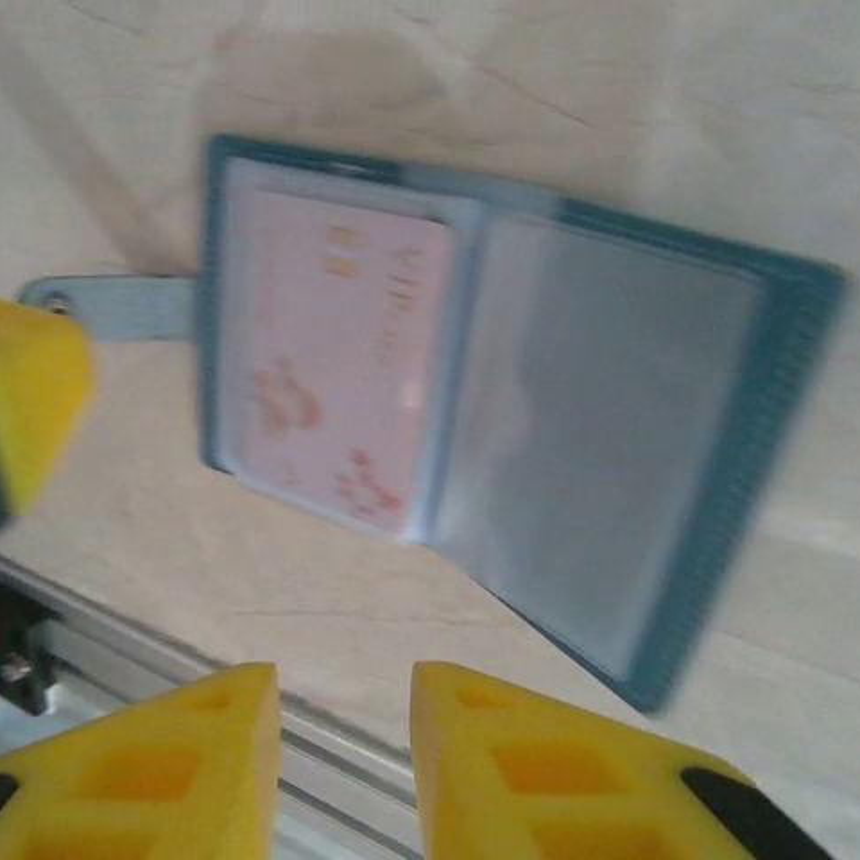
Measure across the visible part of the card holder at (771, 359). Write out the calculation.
Physical span ≈ 15.1 cm
Opposite edges: (202, 257), (759, 499)
Apparent span = √((759 − 202)² + (499 − 257)²) = 607 px
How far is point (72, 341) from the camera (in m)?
0.144
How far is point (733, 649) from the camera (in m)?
0.177
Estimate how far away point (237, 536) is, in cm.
24.8
